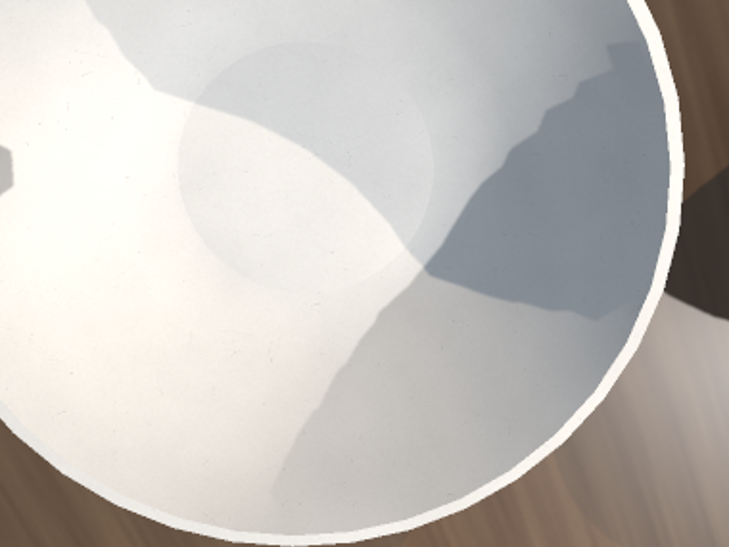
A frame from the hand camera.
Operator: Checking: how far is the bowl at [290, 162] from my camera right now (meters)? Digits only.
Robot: 0.202
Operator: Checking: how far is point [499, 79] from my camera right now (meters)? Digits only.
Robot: 0.189
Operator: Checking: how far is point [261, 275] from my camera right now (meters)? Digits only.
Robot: 0.212
